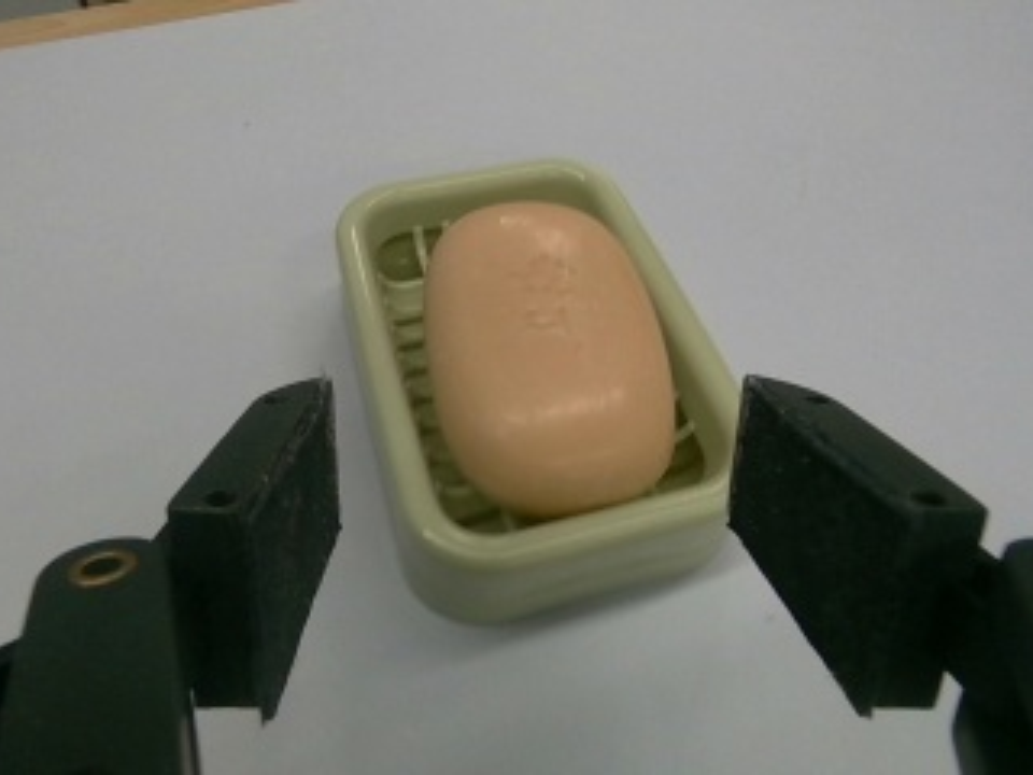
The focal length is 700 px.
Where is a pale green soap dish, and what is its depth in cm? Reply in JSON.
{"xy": [498, 566], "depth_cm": 14.7}
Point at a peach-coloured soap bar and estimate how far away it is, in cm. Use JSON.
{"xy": [550, 366], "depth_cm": 16.1}
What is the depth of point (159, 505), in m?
0.183
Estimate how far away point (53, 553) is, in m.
0.175
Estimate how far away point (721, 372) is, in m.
0.170
